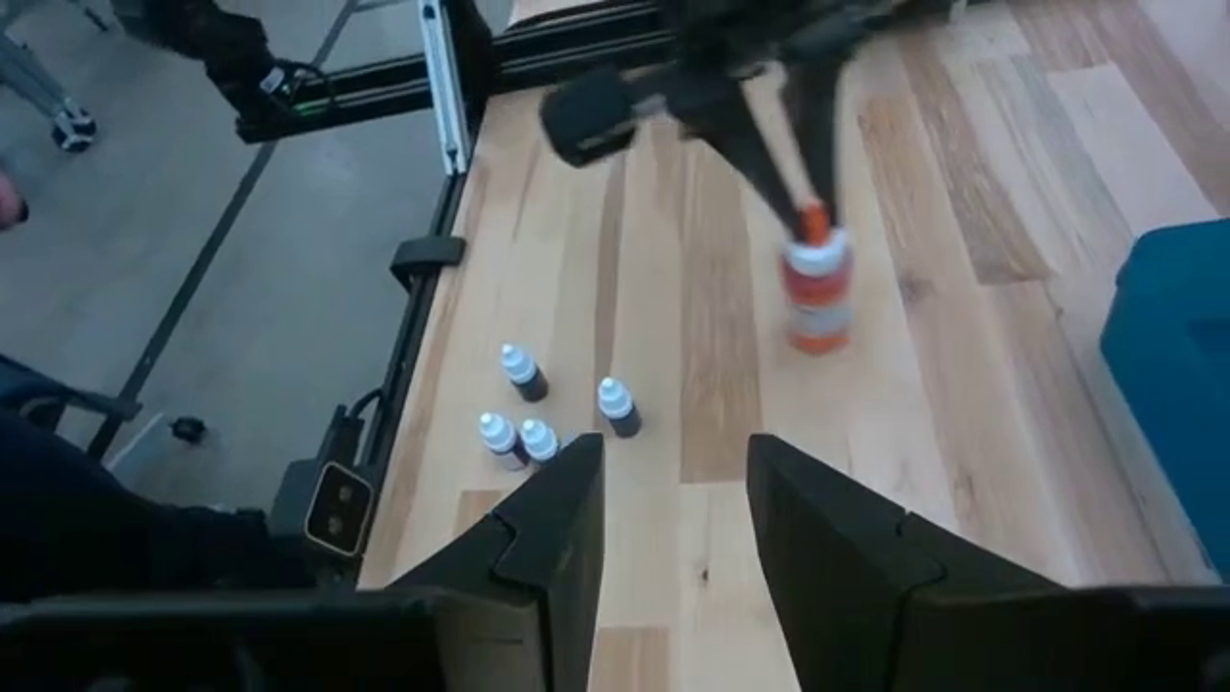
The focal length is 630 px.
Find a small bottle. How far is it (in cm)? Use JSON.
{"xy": [523, 371], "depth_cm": 37.0}
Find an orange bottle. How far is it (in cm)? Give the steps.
Pixel: (817, 260)
Edges: (785, 279), (850, 279)
Size in the image = 850 - 785 = 65 px
Actual size ≈ 3.1 cm
Depth = focal length × actual size / size in the image = 630 × 3.1 / 65 = 30.0 cm
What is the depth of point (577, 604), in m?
0.076
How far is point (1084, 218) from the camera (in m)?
0.373
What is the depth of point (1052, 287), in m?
0.352
